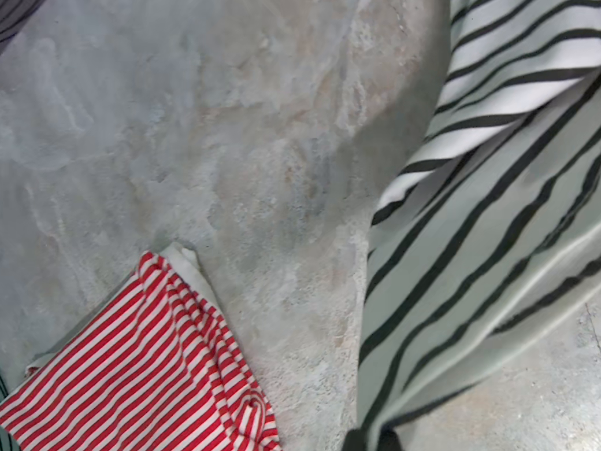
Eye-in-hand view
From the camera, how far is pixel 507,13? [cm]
About 21.5 centimeters from the camera.
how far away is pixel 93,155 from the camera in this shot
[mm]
Pixel 93,155 sits about 401 millimeters away.
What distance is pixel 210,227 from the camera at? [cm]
I'd say 34.0 centimeters.
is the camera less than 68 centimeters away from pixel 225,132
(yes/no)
yes
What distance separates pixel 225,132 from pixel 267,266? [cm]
~11.1 centimeters
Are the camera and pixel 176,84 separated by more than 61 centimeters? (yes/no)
no
